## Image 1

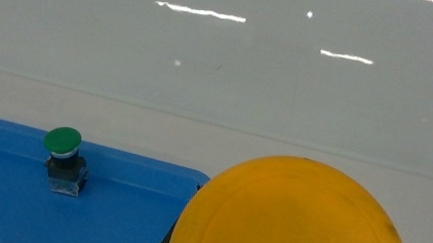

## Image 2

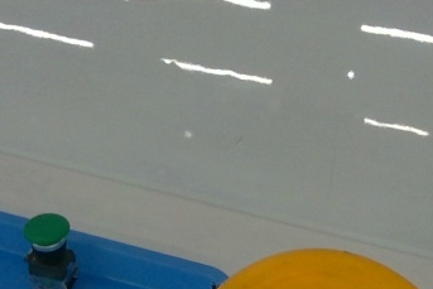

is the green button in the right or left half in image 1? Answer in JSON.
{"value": "left"}
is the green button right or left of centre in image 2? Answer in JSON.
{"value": "left"}
